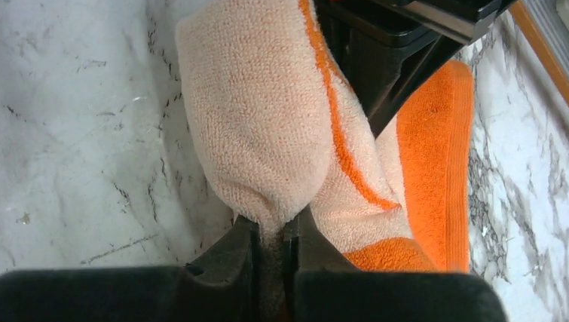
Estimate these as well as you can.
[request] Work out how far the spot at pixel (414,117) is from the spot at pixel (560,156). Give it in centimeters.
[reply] roughly 24.8 centimeters
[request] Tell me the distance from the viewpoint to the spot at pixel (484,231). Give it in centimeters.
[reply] Roughly 26.3 centimeters.
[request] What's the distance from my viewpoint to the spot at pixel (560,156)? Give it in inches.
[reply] Roughly 13.1 inches.
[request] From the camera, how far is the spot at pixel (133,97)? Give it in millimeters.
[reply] That's 154 millimeters.
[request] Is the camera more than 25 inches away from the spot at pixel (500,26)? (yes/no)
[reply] No.
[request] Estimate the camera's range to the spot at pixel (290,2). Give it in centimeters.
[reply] 10.8 centimeters or so.
